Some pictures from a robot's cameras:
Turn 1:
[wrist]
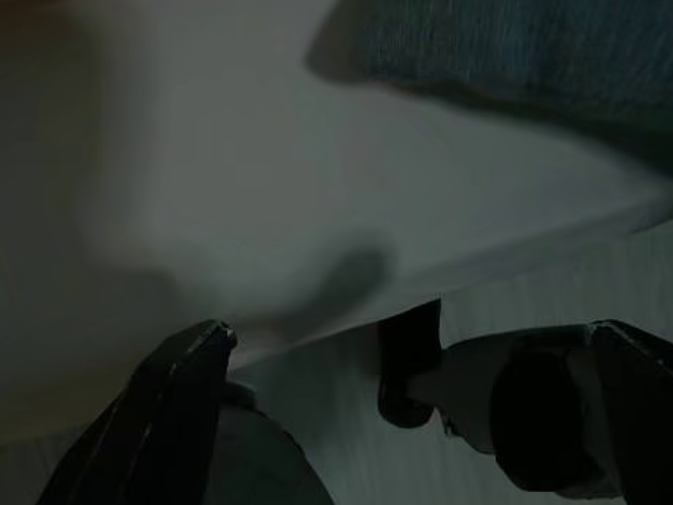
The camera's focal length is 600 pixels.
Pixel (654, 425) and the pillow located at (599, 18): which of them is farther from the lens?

The pillow located at (599, 18)

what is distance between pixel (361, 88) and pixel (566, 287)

0.650 m

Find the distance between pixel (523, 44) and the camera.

0.164 m

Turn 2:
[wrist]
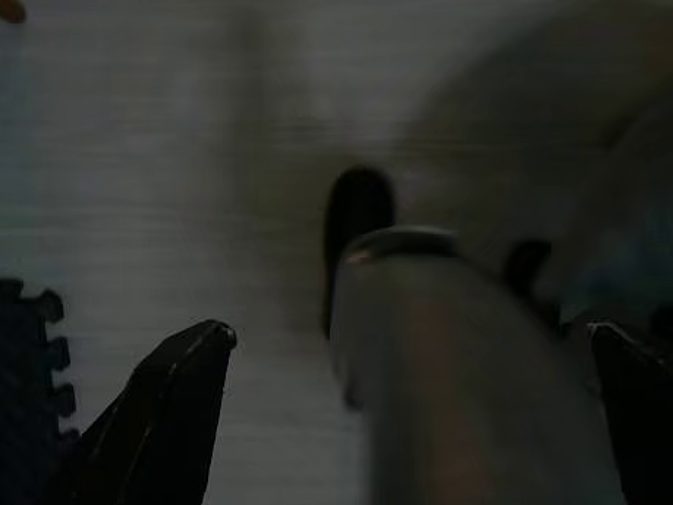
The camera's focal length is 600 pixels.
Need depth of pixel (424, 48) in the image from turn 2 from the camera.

0.582 m

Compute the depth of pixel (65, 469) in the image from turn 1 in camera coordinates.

0.072 m

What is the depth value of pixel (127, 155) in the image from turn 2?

0.621 m

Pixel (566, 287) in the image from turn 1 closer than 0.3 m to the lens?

No

